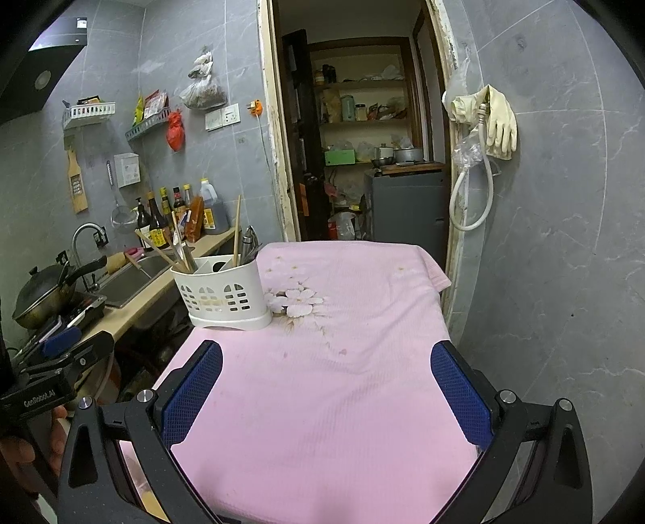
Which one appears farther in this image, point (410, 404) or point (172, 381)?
point (410, 404)

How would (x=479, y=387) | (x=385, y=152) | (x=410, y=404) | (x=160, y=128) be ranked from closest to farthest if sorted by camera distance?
(x=479, y=387)
(x=410, y=404)
(x=160, y=128)
(x=385, y=152)

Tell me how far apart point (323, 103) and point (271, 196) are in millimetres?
1438

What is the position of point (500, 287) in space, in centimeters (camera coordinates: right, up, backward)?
(65.0, -5.7, -74.9)

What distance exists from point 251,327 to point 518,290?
776mm

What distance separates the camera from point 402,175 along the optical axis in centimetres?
120.6

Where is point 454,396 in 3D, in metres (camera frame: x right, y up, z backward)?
(0.051, -0.049, -0.079)

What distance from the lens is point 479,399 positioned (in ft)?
0.207

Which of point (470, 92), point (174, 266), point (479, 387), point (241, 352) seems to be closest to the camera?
point (479, 387)

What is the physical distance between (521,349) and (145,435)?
86.6 cm

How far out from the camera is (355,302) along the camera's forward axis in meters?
0.494

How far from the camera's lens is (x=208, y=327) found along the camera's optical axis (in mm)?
462

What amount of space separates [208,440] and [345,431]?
18.0cm

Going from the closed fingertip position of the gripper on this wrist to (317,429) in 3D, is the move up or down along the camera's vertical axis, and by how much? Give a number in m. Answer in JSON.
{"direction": "down", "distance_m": 0.157}

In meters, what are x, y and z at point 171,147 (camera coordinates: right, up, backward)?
(-0.705, 0.573, -0.875)

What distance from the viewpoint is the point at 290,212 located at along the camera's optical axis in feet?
3.385

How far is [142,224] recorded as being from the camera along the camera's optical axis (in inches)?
35.75

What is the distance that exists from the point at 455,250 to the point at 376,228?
487 mm

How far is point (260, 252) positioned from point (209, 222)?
1.394 ft

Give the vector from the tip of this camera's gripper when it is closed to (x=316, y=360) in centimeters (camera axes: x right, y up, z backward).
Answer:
(-1.3, -10.1, -23.7)

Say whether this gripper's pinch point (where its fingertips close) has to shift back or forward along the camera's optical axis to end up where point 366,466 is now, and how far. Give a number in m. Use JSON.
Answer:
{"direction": "forward", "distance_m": 0.079}

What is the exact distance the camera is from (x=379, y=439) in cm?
23.7

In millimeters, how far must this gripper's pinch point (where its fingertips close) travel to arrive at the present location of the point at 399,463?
208

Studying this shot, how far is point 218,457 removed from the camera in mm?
221

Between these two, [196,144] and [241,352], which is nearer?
[241,352]

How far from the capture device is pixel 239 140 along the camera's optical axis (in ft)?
2.919

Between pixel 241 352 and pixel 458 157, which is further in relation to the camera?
pixel 458 157
